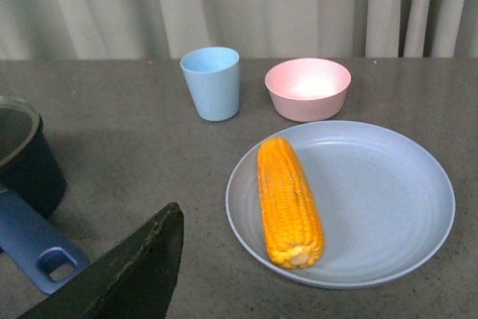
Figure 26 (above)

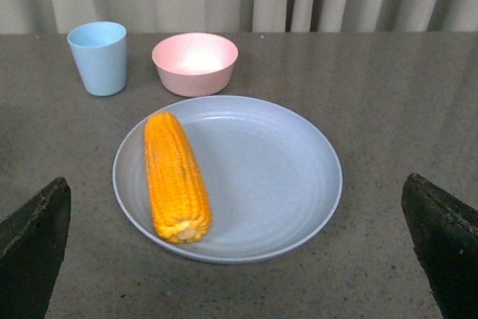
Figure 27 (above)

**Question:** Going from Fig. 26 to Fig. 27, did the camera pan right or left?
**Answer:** Right

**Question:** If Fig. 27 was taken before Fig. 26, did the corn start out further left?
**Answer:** Yes

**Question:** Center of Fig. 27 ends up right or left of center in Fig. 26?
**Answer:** Right

